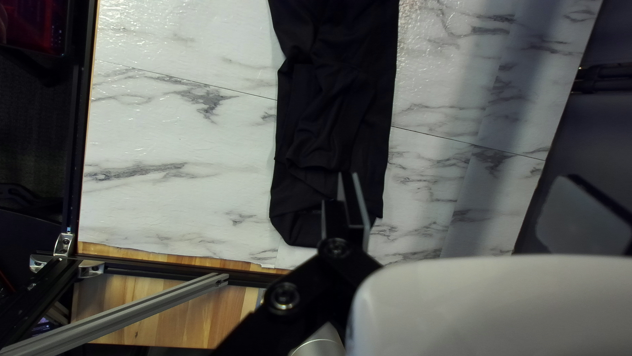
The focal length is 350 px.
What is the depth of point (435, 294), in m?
0.07
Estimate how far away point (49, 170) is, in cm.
121.9
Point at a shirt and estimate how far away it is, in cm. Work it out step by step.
Position in the image: (342, 112)
Endpoints: (276, 123), (390, 123)
Size in the image = 390 - 276 = 114 px
Actual size ≈ 18.5 cm
Depth = focal length * actual size / size in the image = 350 * 18.5 / 114 = 56.8 cm
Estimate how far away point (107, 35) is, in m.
0.47
